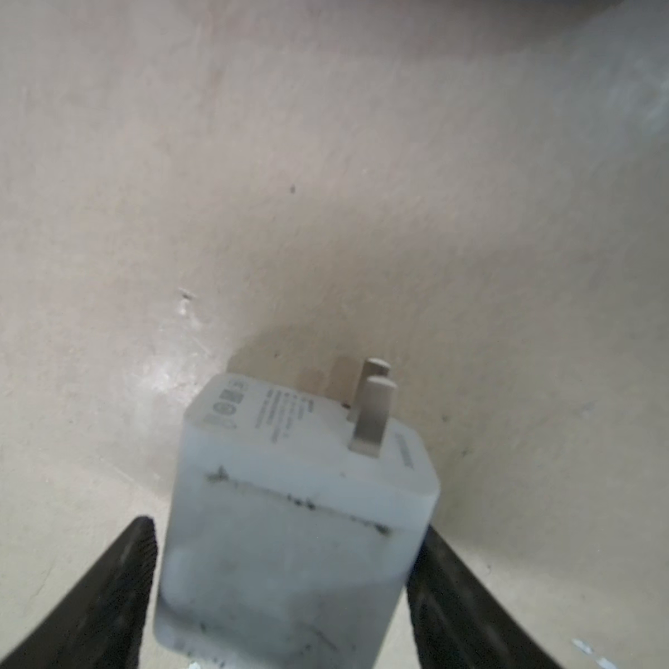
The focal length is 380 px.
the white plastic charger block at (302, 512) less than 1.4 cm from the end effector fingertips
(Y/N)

N.

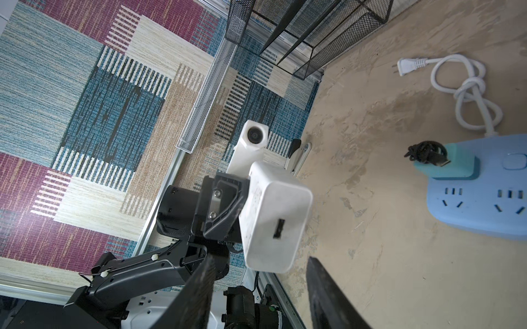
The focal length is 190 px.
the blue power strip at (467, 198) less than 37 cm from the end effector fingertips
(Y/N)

Y.

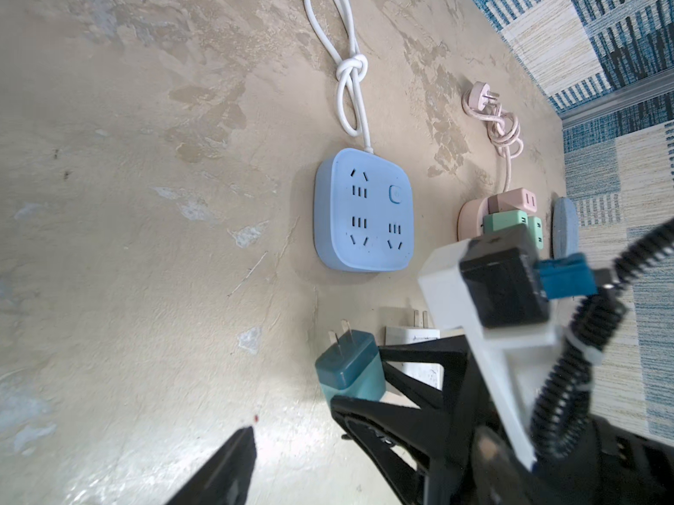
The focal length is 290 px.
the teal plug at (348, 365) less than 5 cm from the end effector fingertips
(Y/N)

N.

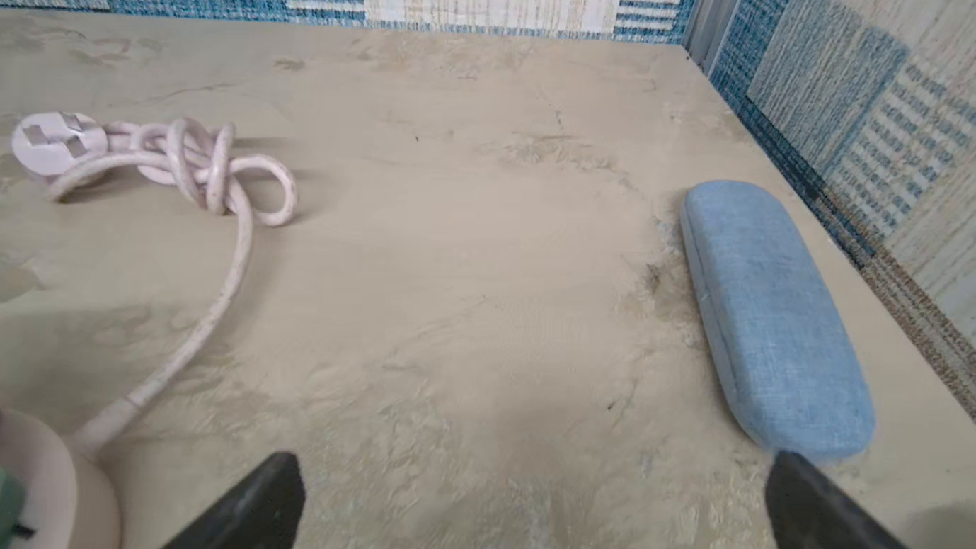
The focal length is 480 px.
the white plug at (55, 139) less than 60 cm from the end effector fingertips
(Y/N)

Y.

